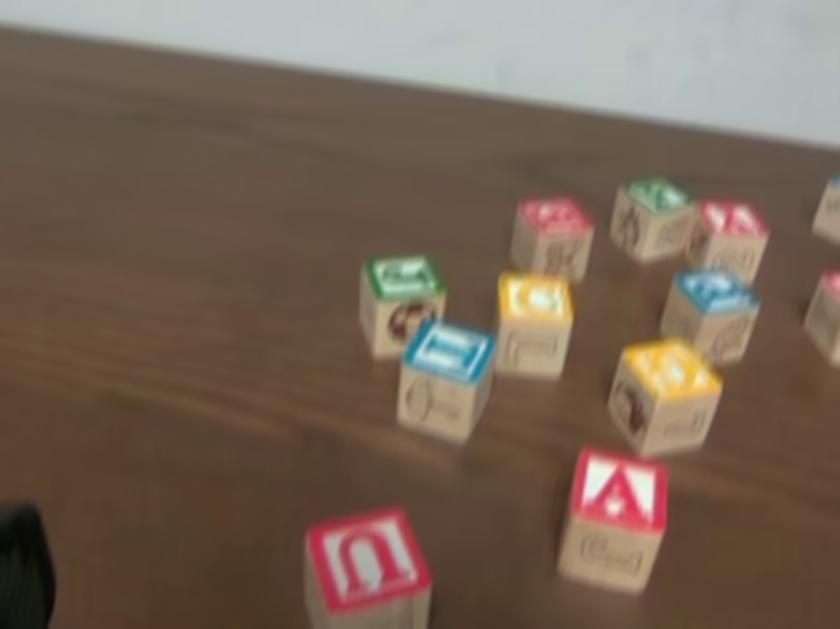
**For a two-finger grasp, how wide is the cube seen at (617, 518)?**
0.030 metres

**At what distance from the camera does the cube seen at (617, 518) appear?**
0.273 metres

